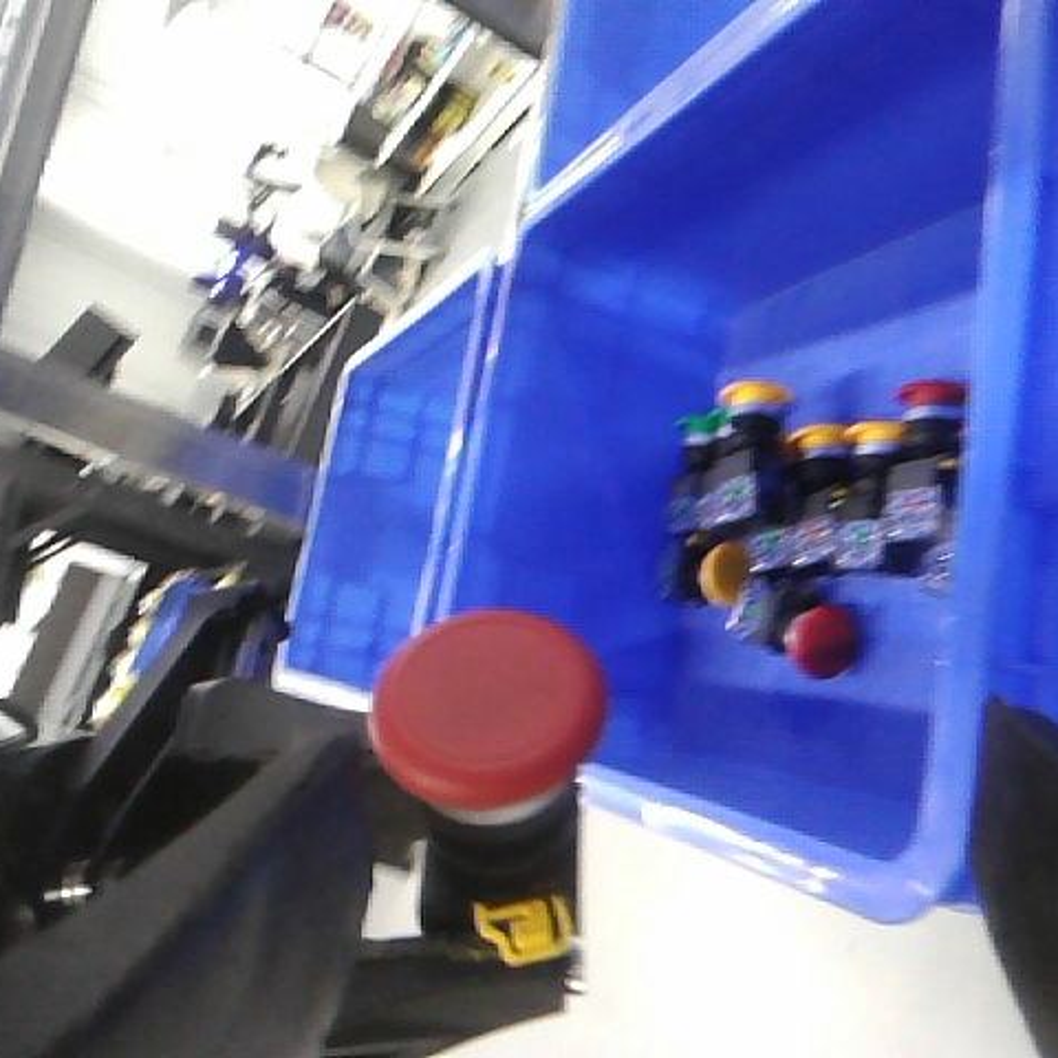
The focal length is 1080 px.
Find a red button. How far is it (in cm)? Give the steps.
Pixel: (490, 704)
Opposite edges: (373, 710), (605, 710)
Span in the image = 605 - 373 = 232 px
True span ≈ 3.6 cm
Distance = focal length * true span / span in the image = 1080 * 3.6 / 232 = 16.8 cm
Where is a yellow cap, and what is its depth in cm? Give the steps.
Pixel: (726, 563)
Opposite edges: (724, 543), (724, 605)
Span in the image = 605 - 543 = 62 px
True span ≈ 3.6 cm
Distance = focal length * true span / span in the image = 1080 * 3.6 / 62 = 62.7 cm
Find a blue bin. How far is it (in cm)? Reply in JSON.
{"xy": [362, 594], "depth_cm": 105.3}
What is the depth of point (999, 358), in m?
0.29
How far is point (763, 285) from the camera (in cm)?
68.9
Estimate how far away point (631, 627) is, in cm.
68.8
